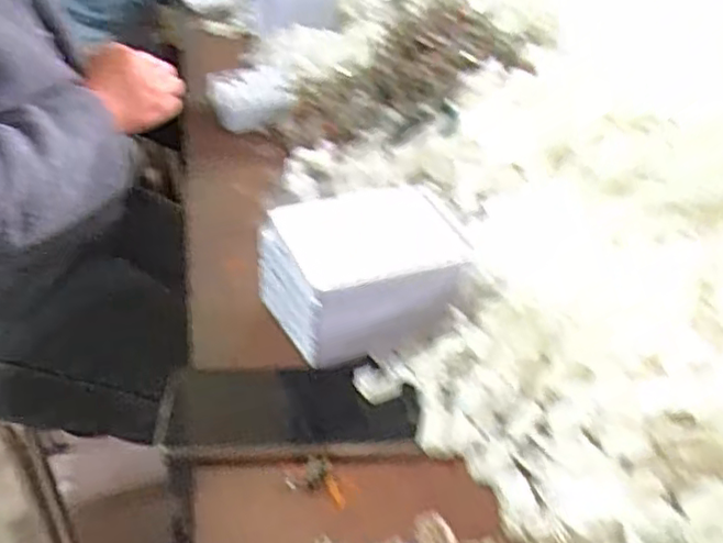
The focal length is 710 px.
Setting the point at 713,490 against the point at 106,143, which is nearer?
the point at 713,490

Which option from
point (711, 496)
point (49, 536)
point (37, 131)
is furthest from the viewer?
point (49, 536)

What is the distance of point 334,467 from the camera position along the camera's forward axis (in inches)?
16.96

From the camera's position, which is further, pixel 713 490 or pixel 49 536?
pixel 49 536

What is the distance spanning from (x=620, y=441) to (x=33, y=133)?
589 mm

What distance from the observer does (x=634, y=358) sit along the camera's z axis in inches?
16.70

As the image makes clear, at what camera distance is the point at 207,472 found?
0.43 meters

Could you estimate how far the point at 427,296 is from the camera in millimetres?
511

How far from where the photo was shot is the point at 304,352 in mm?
503

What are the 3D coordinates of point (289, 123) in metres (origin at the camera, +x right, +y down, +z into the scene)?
(-0.093, -0.190, 0.907)

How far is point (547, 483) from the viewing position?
429mm

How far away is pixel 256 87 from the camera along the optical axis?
97.8 cm

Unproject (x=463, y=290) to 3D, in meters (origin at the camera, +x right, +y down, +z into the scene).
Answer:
(0.075, 0.014, 0.521)

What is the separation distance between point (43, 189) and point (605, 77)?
0.71 m

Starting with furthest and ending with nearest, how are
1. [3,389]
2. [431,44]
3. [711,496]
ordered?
1. [431,44]
2. [3,389]
3. [711,496]

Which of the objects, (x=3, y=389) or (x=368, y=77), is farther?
(x=368, y=77)

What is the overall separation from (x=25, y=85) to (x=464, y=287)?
50.7 cm

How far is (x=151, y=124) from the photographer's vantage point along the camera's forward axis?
2.754 ft

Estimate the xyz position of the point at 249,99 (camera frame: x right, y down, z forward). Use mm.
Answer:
(-151, -232, 953)

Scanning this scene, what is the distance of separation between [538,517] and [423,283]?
0.17 meters

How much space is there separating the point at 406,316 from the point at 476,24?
517 mm

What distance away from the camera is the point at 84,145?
71.7 cm

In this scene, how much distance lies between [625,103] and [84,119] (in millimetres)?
698
